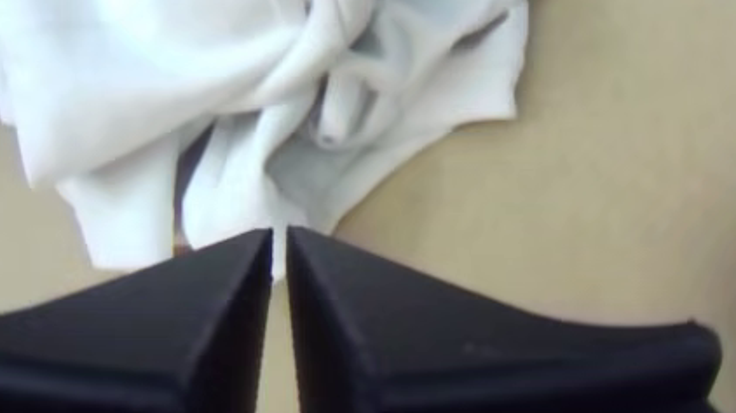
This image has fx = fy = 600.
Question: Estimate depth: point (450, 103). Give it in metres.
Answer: 0.270 metres

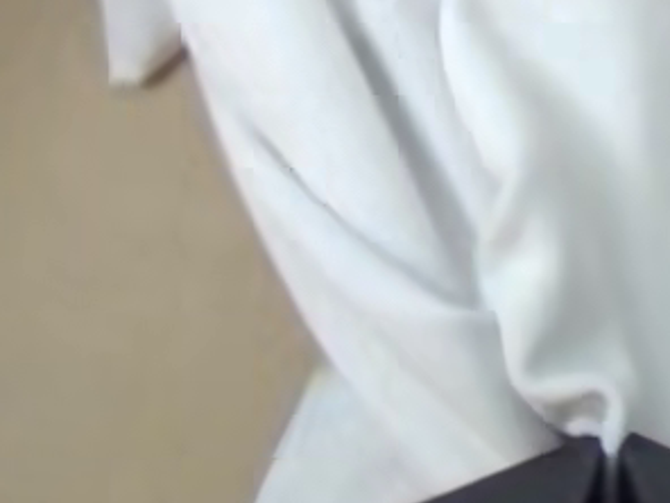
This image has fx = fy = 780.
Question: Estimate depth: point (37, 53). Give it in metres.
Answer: 0.325 metres

